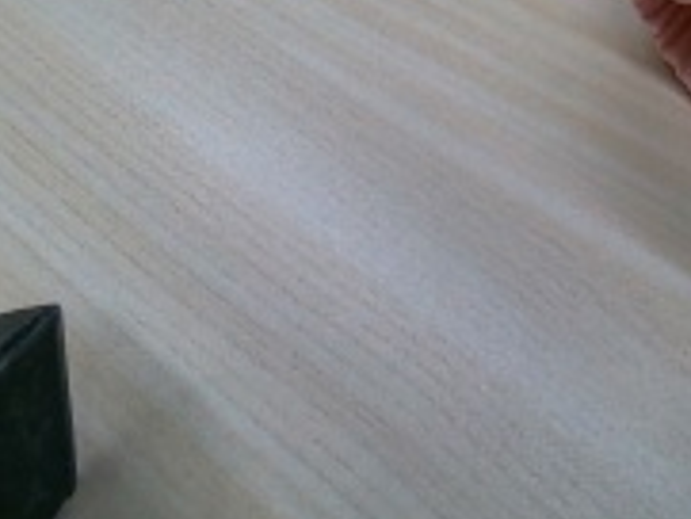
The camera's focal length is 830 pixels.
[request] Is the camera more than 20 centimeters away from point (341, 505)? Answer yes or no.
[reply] No.
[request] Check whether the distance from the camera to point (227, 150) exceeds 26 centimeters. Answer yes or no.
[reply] No.
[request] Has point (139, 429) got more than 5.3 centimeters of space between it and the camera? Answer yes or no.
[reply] Yes.
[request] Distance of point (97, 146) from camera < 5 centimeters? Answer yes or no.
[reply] No.
